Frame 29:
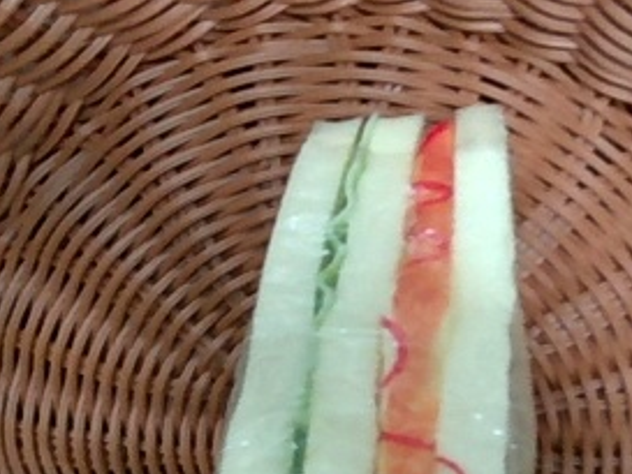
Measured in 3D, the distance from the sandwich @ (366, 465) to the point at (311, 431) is 1.2 centimeters.
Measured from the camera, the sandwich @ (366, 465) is 15.0 centimeters away.
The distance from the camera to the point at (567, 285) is 22.2 centimeters.
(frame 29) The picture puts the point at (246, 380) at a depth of 16.7 centimeters.
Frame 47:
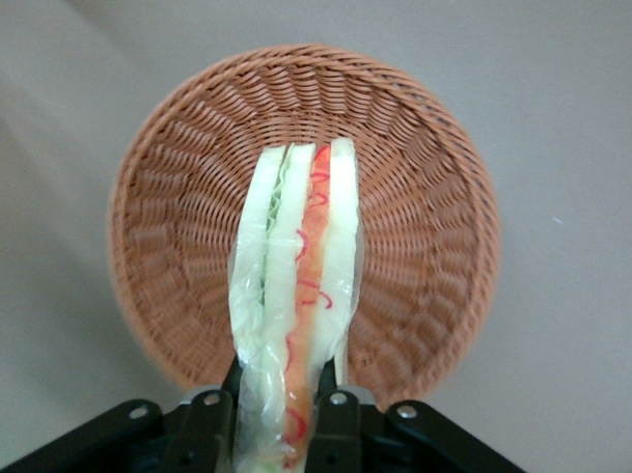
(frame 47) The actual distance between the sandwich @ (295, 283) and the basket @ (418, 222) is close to 20.8 centimeters.
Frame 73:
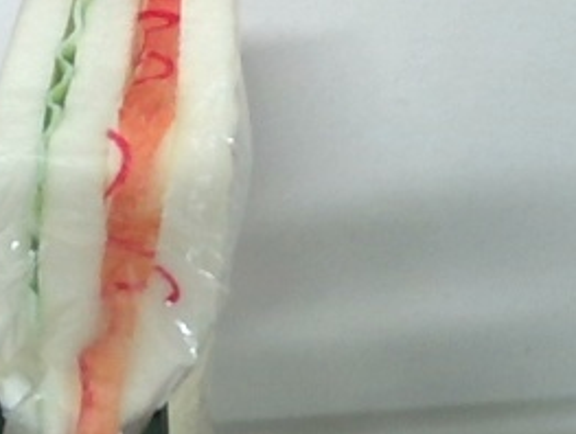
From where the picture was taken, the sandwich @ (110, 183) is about 13.1 centimeters away.
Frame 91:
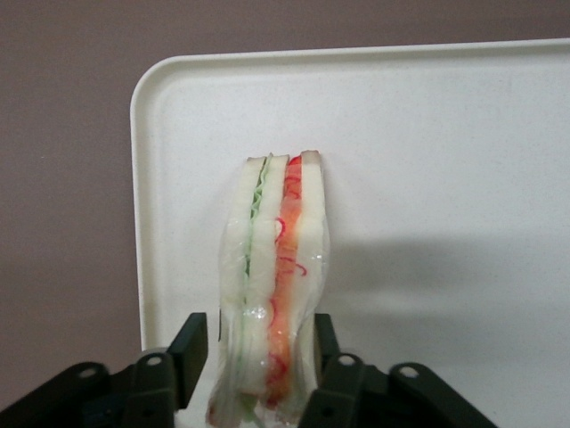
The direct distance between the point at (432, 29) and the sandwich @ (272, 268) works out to 17.5 centimeters.
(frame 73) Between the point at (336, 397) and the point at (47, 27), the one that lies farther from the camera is the point at (336, 397).
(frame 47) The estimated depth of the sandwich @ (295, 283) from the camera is 14.3 centimeters.
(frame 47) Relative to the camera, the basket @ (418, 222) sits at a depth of 32.8 centimeters.
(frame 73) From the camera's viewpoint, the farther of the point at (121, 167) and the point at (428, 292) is the point at (428, 292).
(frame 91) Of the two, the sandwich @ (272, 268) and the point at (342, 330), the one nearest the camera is the sandwich @ (272, 268).
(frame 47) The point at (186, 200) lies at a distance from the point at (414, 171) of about 19.3 centimeters.
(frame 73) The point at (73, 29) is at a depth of 14.9 centimeters.
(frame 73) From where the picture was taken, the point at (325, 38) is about 30.4 centimeters away.
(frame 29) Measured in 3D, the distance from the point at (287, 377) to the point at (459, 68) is 9.7 centimeters.
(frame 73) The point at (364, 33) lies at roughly 30.5 centimeters from the camera.
